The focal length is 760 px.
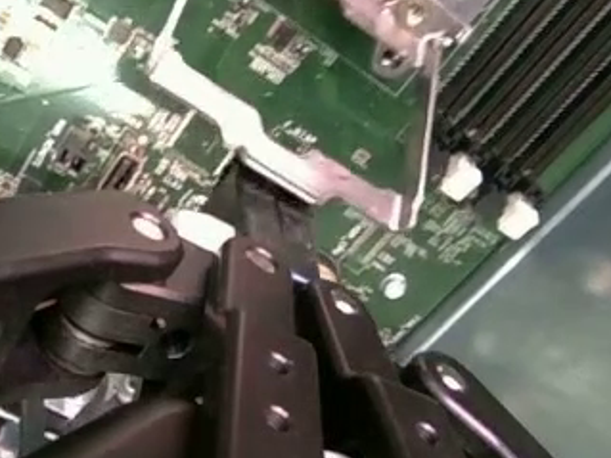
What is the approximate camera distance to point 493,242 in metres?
0.230

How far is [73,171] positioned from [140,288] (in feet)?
0.336

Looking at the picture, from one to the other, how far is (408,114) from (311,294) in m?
0.092

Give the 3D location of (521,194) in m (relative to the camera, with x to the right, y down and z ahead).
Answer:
(0.056, -0.009, 0.208)

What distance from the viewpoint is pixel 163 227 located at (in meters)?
0.118

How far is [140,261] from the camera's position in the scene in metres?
0.107

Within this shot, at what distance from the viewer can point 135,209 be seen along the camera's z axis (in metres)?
0.115

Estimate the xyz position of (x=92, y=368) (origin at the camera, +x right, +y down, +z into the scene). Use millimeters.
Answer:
(-31, 20, 106)

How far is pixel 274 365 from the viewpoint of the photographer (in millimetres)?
95

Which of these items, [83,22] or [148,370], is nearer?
[148,370]

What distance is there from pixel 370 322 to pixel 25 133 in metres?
0.115

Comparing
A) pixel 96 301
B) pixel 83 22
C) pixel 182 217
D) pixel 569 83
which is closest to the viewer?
pixel 96 301

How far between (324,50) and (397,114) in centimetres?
2.6

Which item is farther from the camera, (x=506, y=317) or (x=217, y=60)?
(x=506, y=317)

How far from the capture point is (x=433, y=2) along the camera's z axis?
187 millimetres

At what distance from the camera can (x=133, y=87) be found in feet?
0.636

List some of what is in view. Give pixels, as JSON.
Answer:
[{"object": "cpu cover", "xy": [303, 142]}]

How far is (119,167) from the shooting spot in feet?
0.624
